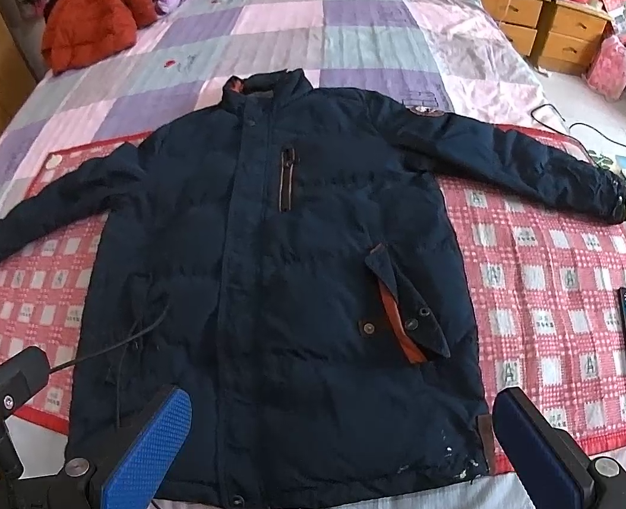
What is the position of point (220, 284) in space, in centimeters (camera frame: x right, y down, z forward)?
(-14.1, 4.4, 53.9)

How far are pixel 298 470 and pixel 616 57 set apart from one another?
2408 mm

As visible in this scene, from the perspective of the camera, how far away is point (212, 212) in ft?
1.984

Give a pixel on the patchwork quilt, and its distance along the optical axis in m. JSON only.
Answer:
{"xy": [296, 19], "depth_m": 1.086}

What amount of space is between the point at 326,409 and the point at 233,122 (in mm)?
589

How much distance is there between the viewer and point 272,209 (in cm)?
59.9

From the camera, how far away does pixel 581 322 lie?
19.13 inches

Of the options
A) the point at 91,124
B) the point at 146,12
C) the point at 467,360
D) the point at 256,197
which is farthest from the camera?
the point at 146,12

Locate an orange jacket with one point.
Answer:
(95, 6)

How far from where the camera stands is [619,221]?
0.568m

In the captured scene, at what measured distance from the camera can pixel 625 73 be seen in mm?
1335

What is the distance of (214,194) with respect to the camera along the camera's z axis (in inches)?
24.73

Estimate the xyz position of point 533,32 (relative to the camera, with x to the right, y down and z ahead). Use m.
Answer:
(1.136, -1.229, 1.434)

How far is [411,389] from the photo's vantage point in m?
0.431

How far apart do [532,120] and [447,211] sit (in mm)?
430

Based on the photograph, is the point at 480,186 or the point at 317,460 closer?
the point at 317,460

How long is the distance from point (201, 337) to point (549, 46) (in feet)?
7.165

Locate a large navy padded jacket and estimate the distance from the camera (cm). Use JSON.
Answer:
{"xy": [272, 286], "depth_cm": 52.8}

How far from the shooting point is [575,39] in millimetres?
1392

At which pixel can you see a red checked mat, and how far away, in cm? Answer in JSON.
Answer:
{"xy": [552, 286], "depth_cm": 52.2}

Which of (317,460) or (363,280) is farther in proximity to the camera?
(363,280)
